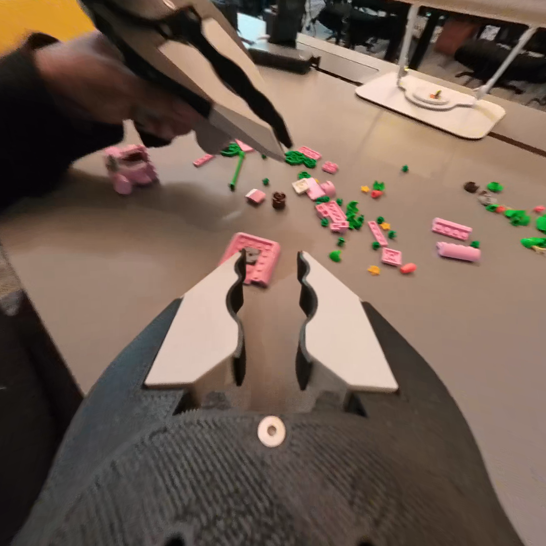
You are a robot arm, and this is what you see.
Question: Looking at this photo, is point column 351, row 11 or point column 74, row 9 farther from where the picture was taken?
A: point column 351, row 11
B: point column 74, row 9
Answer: A: point column 351, row 11

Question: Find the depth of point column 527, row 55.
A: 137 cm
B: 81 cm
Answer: A: 137 cm

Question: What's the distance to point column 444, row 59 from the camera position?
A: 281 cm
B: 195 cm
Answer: A: 281 cm

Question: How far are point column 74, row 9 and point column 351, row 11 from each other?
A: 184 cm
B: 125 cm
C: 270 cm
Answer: A: 184 cm

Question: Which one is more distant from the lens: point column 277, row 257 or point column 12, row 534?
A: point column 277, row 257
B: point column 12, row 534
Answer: A: point column 277, row 257

